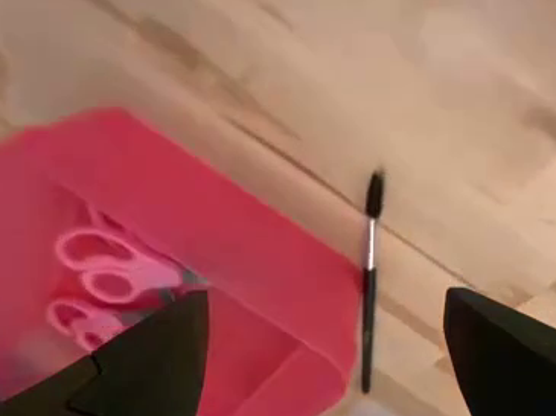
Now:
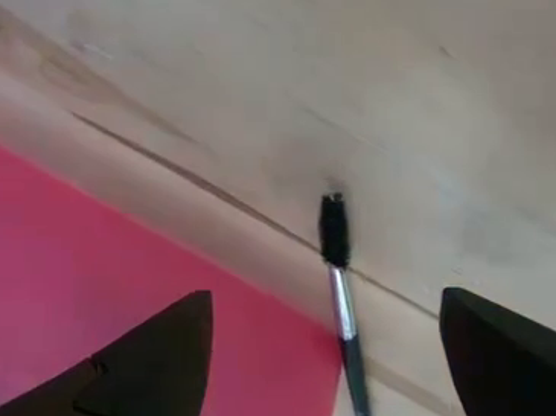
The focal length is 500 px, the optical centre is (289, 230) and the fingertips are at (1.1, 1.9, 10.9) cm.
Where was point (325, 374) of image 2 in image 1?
[349, 296]
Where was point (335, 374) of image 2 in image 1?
[356, 297]
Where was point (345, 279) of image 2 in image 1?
[375, 227]
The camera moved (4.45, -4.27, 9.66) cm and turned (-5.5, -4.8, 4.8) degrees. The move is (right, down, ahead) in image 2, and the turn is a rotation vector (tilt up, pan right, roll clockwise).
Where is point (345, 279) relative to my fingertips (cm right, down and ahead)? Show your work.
Match in image 1: (375, 227)
Lens distortion: small
Corrected for the turn = (375, 227) rotated by (5.5, 4.8, -4.8) degrees = (417, 169)
Disparity in y = 169 - 279 = -110 px
Pixels from centre = 169 - 230 = -61 px
Depth = (focal length * move down - pixels from centre * move ahead) / disparity = (500 * (-4.27) - (-61) * 9.66) / (-110) = (-2135 - (-589.26)) / (-110) = -1545.74 / (-110) = 14.1 cm
Right of the camera = (x - centre x) * depth / focal length = (345 - 289) * 14.1 / 500 = 1.6 cm
Down from the camera = (y - centre y) * depth / focal length = (279 - 230) * 14.1 / 500 = 1.4 cm
From the fingertips = (right, down, depth) - fingertips = (1.6, 1.4, 14.1) - (1.1, 1.9, 10.9) = (0.5, -0.5, 3.2) cm
Is that point where the fingertips would close? no
